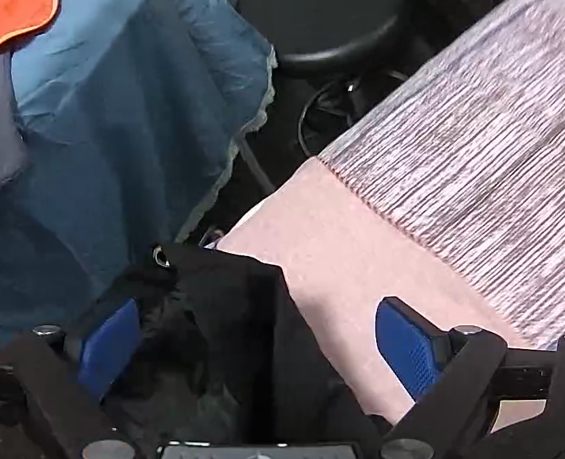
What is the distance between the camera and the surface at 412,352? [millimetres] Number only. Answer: 109
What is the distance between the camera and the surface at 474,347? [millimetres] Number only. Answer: 87
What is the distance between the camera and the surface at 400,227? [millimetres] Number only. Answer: 260
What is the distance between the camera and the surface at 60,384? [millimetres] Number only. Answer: 71
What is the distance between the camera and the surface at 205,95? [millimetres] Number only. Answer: 583
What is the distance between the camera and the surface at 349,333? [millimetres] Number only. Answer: 249
